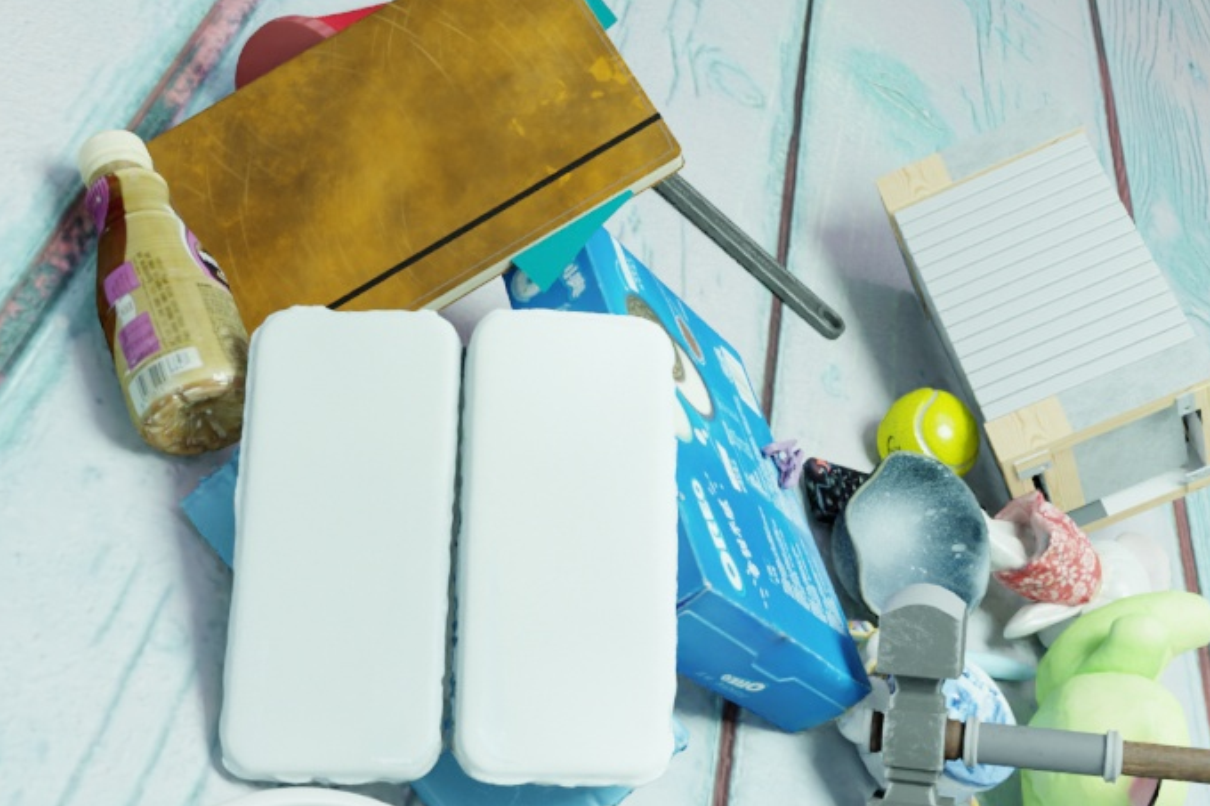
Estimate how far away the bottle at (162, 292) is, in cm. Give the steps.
Edges: (111, 129), (208, 452)
Physical span across the line of sight ≈ 15.6 cm
Span in pixels = √((208 − 111)² + (452 − 129)²) = 337 px
Focal length ≈ 1630 px
Depth = focal length × physical span / span in pixels = 1630 × 15.6 / 337 = 75.5 cm
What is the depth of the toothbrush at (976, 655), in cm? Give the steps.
Edges: (849, 633), (1030, 648)
Physical span across the line of sight ≈ 10.9 cm
Span in pixels = √((1030 − 849)² + (648 − 633)²) = 182 px
Depth = focal length × physical span / span in pixels = 1630 × 10.9 / 182 = 97.6 cm
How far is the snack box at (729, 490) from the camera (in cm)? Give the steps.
Edges: (588, 241), (812, 729)
Physical span across the line of sight ≈ 27.7 cm
Span in pixels = √((812 − 588)² + (729 − 241)²) = 537 px
Depth = focal length × physical span / span in pixels = 1630 × 27.7 / 537 = 84.1 cm
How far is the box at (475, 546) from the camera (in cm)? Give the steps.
Edges: (500, 309), (503, 785)
Physical span across the line of sight ≈ 20.1 cm
Span in pixels = √((503 − 500)² + (785 − 309)²) = 476 px
Depth = focal length × physical span / span in pixels = 1630 × 20.1 / 476 = 68.8 cm
